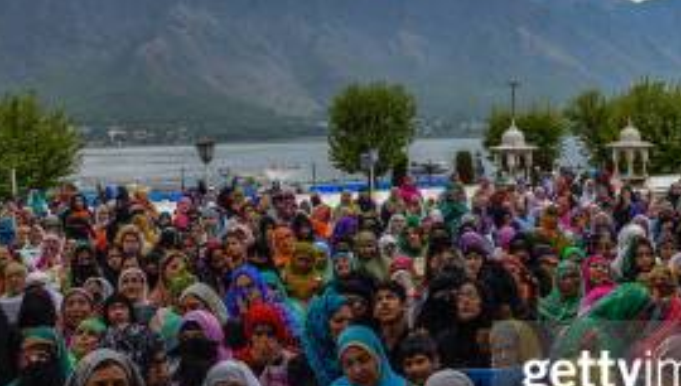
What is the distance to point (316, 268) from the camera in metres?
8.56

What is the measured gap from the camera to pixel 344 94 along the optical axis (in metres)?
56.1

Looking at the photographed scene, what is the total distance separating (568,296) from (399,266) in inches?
64.5

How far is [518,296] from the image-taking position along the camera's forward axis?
728 cm

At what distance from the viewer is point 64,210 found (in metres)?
16.8

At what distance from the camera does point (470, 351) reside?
607 cm

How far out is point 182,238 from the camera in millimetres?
10915

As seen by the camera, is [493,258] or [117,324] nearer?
[117,324]

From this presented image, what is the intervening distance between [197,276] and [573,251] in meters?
2.90

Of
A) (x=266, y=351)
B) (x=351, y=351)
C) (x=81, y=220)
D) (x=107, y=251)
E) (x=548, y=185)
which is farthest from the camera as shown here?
(x=548, y=185)

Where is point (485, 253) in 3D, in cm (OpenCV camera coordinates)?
(109, 46, 866)

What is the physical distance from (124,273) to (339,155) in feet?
157

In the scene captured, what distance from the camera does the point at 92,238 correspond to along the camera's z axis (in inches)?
475

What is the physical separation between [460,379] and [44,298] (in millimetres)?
3200

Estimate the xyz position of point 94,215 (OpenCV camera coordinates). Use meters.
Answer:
(-3.61, 0.34, 16.98)

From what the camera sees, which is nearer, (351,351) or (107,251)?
(351,351)

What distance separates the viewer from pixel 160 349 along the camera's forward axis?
548cm

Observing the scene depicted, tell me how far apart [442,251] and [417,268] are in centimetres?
173

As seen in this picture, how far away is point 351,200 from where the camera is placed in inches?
631

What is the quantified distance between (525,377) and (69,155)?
4151cm

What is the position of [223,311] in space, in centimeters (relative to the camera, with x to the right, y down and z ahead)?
(-68, 69, 670)

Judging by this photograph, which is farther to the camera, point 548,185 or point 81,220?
point 548,185

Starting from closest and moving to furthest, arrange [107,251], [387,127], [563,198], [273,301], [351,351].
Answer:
[351,351] → [273,301] → [107,251] → [563,198] → [387,127]
